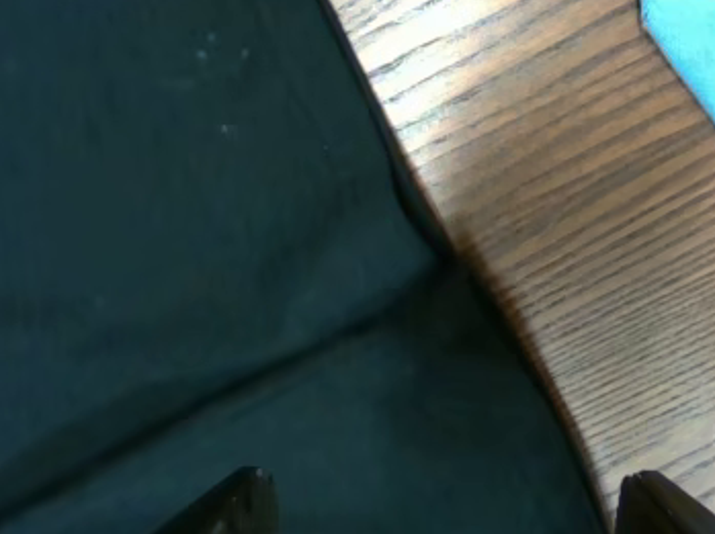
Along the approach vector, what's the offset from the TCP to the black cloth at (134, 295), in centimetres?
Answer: 12.8 centimetres
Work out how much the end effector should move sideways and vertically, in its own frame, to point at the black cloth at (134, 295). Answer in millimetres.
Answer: 107 millimetres left / 34 millimetres down
